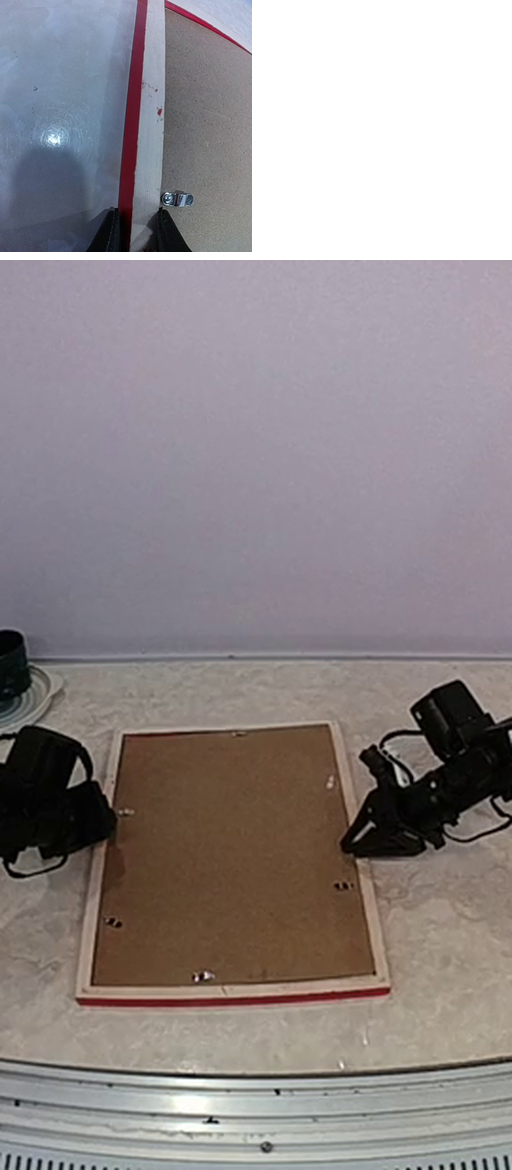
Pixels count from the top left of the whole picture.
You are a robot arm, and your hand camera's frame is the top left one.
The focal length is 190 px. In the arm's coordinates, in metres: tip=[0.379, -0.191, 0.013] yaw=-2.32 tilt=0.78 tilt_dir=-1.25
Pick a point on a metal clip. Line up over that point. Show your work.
Metal clip: at (177, 199)
Spot straight below the gripper: (136, 218)
Gap right in the image ≈ 0.027 m
Gap up in the image ≈ 0.008 m
Image right, in the arm's axes = (cos(yaw), sin(yaw)) = (cos(-2.32), sin(-2.32)) = (-0.681, -0.732)
Image up, in the arm's axes = (-sin(yaw), cos(yaw)) = (0.732, -0.681)
Move = gap right × image right + gap up × image up = 0.027 × (-0.681, -0.732) + 0.008 × (0.732, -0.681) = (-0.013, -0.025) m
Goal = tip + move = (0.379, -0.191) + (-0.013, -0.025) = (0.366, -0.216) m
Length of the move = √((-0.013)² + (-0.025)²) = 0.028 m
Lined up before moving (within 0.02 m)? 0.028 ≥ 0.02, so no
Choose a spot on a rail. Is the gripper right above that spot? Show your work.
Rail: at (150, 131)
Spot straight below the gripper: (136, 218)
Gap right in the image ≈ 0.003 m
Gap up in the image ≈ 0.047 m
Image right, in the arm's axes = (cos(yaw), sin(yaw)) = (cos(-2.32), sin(-2.32)) = (-0.681, -0.732)
Image up, in the arm's axes = (-sin(yaw), cos(yaw)) = (0.732, -0.681)
Move = gap right × image right + gap up × image up = 0.003 × (-0.681, -0.732) + 0.047 × (0.732, -0.681) = (0.032, -0.034) m
Goal = tip + move = (0.379, -0.191) + (0.032, -0.034) = (0.411, -0.225) m
Length of the move = √(0.032² + (-0.034)²) = 0.047 m
Lined up (within 0.02 m)? 0.047 ≥ 0.02, so no
